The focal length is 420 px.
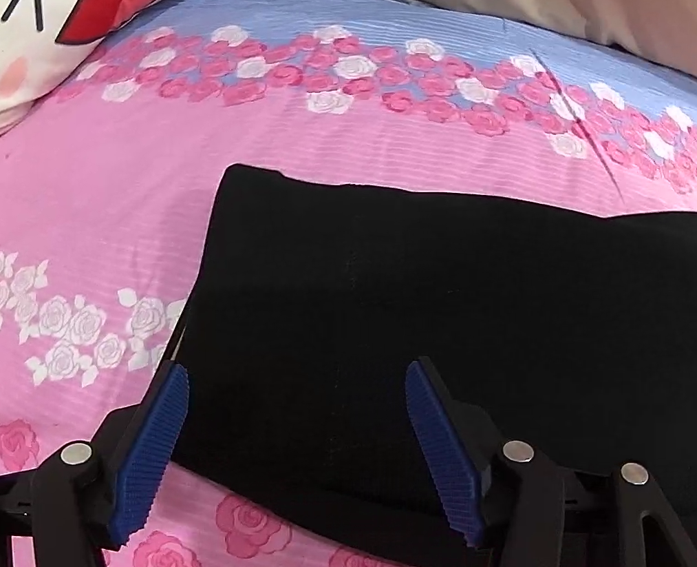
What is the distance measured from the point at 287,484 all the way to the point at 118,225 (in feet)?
0.636

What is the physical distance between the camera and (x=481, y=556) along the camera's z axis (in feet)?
0.524

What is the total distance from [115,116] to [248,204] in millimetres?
196

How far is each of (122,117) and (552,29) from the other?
0.458m

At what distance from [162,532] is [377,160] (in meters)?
0.259

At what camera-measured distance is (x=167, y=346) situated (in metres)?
0.208

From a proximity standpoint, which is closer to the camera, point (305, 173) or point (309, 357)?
point (309, 357)

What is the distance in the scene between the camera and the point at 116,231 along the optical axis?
0.248 metres

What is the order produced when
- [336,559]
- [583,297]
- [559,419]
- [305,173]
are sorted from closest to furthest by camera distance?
[336,559] < [559,419] < [583,297] < [305,173]

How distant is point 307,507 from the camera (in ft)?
0.565

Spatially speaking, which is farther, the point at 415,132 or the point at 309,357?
the point at 415,132

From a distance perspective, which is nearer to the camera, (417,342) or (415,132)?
(417,342)

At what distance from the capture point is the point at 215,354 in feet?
0.638

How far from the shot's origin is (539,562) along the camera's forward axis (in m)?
0.053

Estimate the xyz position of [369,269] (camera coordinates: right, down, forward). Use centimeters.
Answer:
(1.1, -0.7, 21.4)

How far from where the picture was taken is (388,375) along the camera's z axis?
0.640 feet

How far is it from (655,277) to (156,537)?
1.010 ft

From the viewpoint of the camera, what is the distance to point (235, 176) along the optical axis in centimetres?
22.5

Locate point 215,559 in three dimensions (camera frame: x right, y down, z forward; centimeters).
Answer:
(-5.7, 12.9, 16.3)

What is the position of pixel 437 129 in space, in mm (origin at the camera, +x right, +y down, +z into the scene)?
(68, -114, 302)

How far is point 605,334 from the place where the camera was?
0.204 meters

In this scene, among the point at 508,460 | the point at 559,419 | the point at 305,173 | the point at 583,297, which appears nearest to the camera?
the point at 508,460

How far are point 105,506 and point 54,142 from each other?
35.3 centimetres
